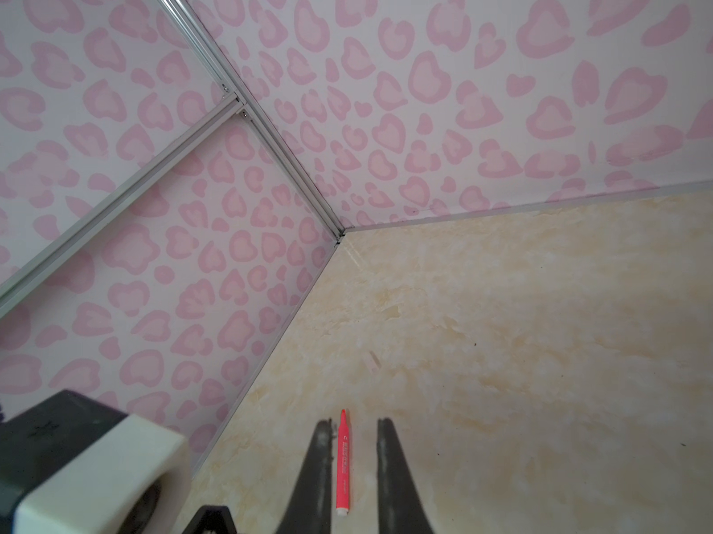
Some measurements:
* **camera-to-spot at pixel (458, 35) distance (centimetres):** 42.7
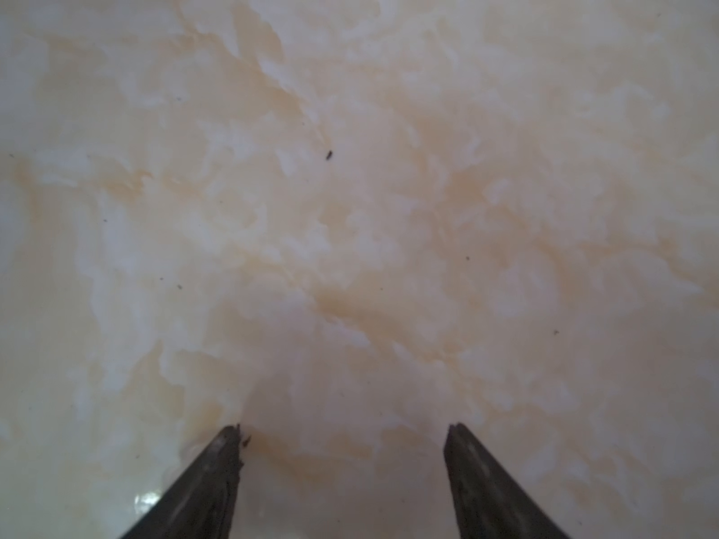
* **camera-to-spot at pixel (149, 470) distance (centimetres):** 9.4
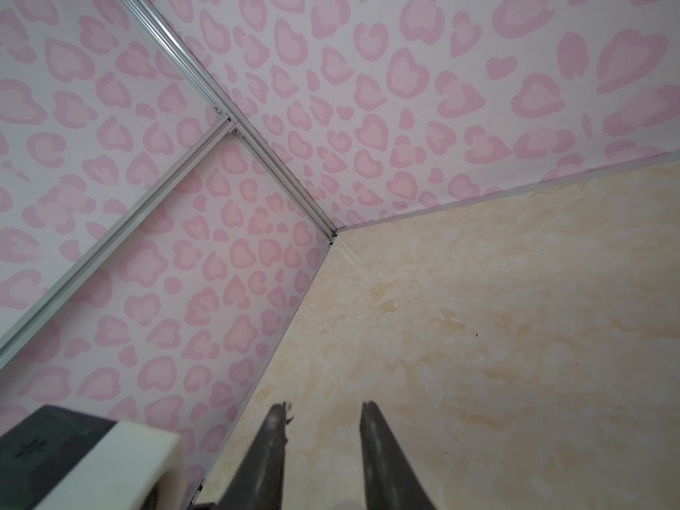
* **camera-to-spot at pixel (570, 126) distance (centimetres):** 43.8
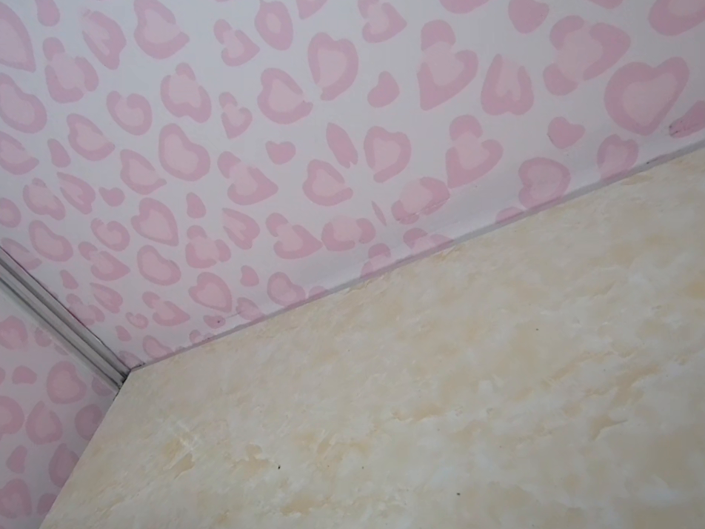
* **camera-to-spot at pixel (525, 487) distance (centimetres):** 34.9
